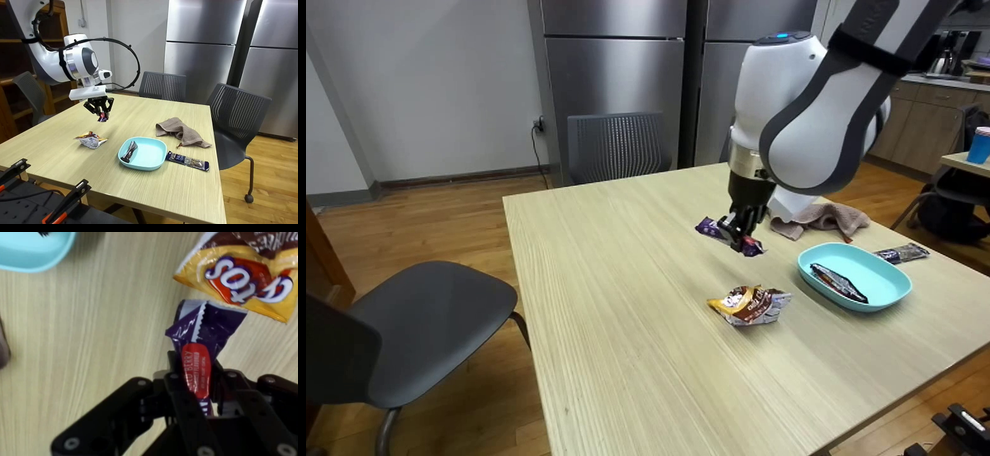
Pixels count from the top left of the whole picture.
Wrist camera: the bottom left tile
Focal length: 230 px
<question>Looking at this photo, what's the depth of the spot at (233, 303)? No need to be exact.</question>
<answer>Somewhere near 21 centimeters.</answer>
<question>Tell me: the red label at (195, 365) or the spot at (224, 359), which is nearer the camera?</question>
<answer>the red label at (195, 365)</answer>
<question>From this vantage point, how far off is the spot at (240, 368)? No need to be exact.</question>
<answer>It's 27 centimeters away.</answer>
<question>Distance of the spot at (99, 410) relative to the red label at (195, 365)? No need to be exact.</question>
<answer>Straight line: 7 centimeters.</answer>
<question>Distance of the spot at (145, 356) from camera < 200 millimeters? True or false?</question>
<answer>false</answer>
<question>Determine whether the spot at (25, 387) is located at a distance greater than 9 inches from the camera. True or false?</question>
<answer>true</answer>
